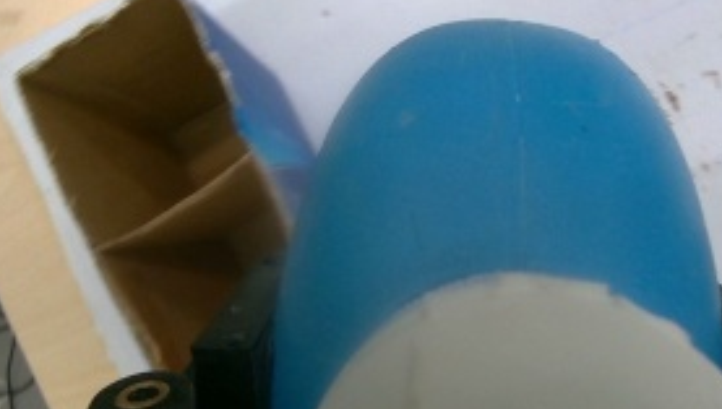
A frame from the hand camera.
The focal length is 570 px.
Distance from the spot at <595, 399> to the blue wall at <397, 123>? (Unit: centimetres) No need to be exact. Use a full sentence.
I don't see the blue wall anywhere in the frame.
Depth of the box at <139, 196> from the viewer? (Unit: centimetres) No need to be exact. Use a full sentence.
The range from the camera to the box at <139, 196> is 37cm.
